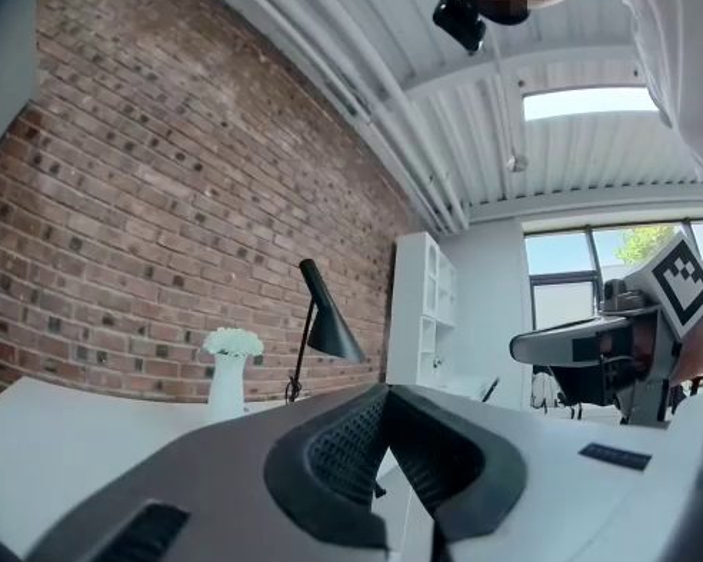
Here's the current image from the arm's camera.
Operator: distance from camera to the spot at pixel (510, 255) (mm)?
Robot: 2232 millimeters
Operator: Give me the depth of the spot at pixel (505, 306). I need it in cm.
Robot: 211.9 centimeters
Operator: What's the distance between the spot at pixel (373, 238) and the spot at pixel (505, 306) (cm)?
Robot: 180.7 centimeters
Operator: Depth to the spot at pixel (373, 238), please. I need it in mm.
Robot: 1605 millimeters
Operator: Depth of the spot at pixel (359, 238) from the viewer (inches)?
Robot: 57.7 inches
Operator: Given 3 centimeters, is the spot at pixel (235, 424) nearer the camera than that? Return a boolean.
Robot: false
